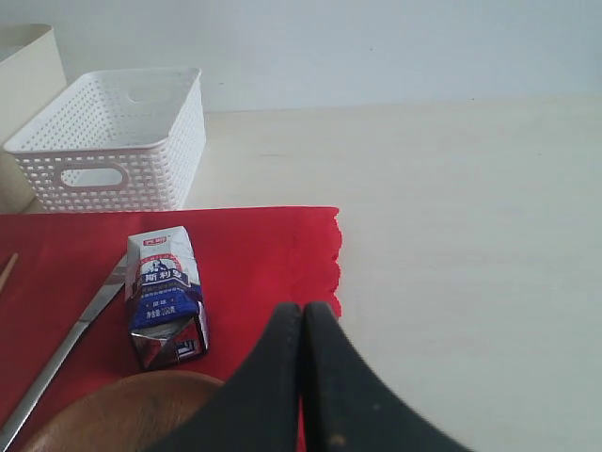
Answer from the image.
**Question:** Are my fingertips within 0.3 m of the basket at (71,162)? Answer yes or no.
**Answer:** No

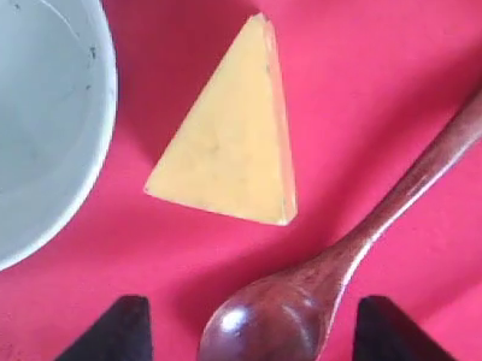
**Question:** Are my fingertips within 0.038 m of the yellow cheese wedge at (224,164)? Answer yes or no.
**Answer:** No

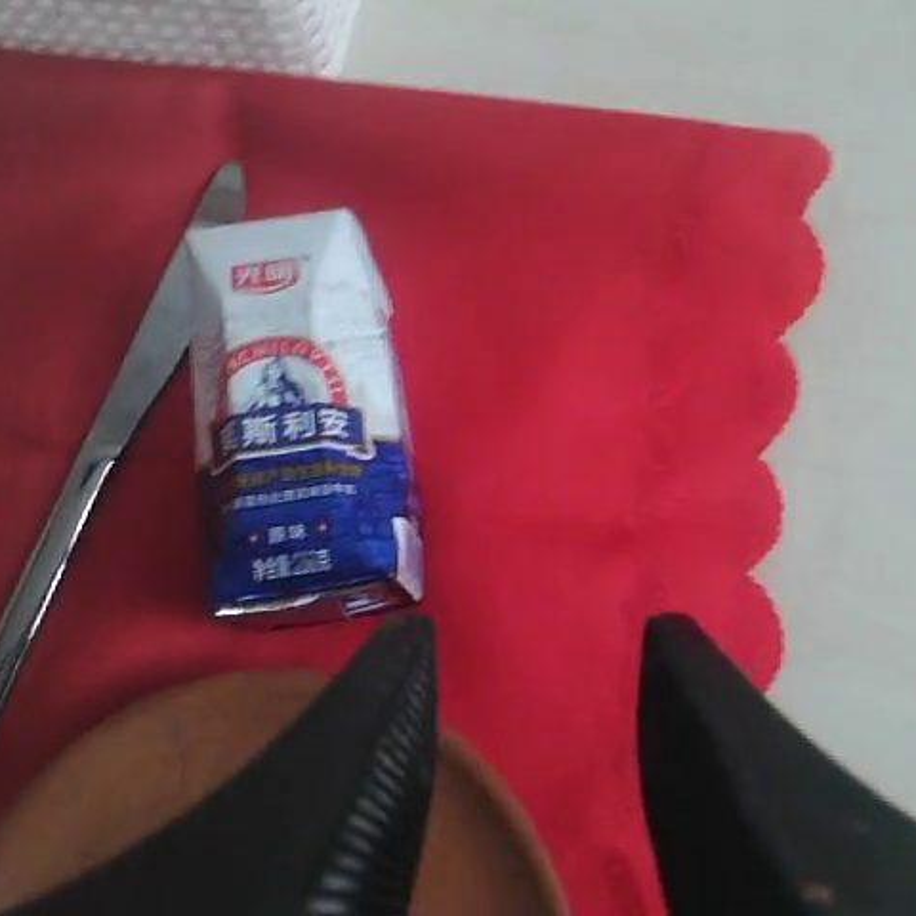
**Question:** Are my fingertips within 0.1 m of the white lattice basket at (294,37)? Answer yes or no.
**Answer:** No

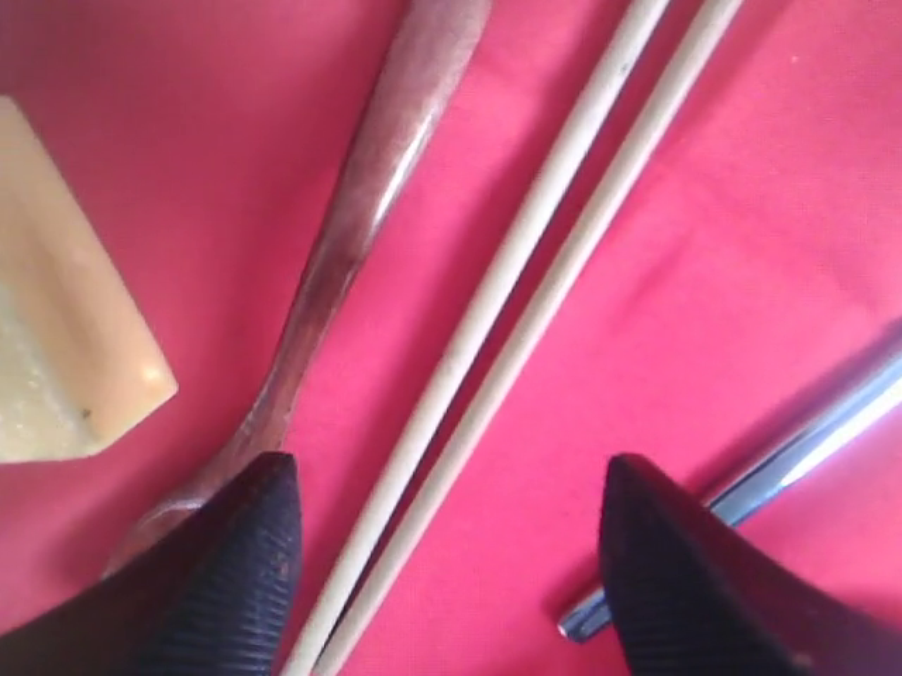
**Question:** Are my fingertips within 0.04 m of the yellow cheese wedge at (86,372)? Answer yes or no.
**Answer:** No

